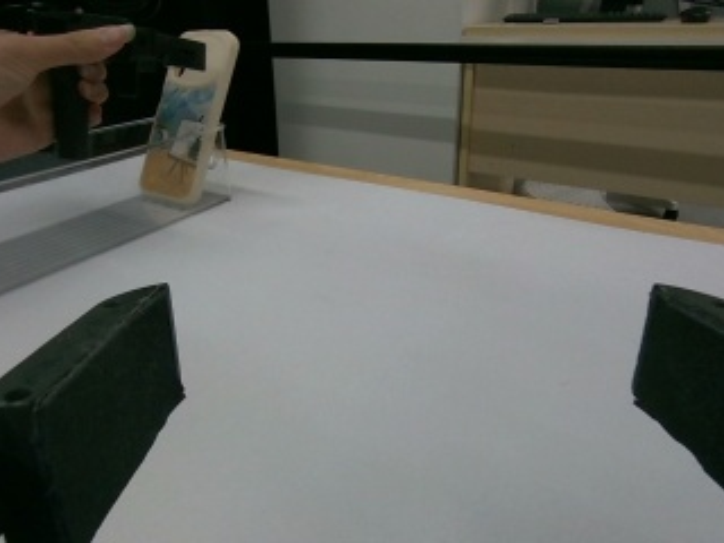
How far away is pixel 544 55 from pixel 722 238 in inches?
29.35

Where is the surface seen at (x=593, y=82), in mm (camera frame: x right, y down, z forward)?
(614, -500, 1295)

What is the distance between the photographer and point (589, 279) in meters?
0.330

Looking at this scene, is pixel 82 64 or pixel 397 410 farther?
pixel 82 64

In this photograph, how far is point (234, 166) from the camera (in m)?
0.613

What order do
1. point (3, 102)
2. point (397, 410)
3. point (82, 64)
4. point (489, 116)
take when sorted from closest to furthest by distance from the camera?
point (397, 410), point (3, 102), point (82, 64), point (489, 116)

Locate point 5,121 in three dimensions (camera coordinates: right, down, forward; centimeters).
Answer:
(-26.4, -11.1, 36.1)

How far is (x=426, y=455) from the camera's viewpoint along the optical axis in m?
0.206

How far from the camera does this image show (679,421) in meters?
0.090

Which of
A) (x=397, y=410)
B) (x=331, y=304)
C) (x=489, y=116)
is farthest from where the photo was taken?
(x=489, y=116)

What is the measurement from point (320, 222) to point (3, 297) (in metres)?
0.240

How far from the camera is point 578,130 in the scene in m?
1.369

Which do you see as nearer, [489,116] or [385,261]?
[385,261]

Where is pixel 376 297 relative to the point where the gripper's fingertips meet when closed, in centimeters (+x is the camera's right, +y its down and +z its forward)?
(0.1, 1.1, 20.7)

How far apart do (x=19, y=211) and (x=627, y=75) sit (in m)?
1.370

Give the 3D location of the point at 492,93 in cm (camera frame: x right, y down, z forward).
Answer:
(38.4, -52.4, 144.6)

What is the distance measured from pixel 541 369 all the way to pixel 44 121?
1.344 feet

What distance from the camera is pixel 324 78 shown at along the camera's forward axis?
5.571ft

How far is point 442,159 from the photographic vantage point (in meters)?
1.578

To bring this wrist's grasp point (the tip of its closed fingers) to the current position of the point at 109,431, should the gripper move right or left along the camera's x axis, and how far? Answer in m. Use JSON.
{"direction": "left", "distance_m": 0.045}

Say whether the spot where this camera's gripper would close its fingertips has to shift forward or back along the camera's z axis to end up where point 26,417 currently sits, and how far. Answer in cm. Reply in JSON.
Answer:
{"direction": "back", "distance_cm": 5.7}

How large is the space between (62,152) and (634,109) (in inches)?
52.62

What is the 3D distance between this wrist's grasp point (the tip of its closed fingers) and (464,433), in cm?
12.8

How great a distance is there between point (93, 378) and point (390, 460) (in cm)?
15.9

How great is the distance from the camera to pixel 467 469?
199mm

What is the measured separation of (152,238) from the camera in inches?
16.29
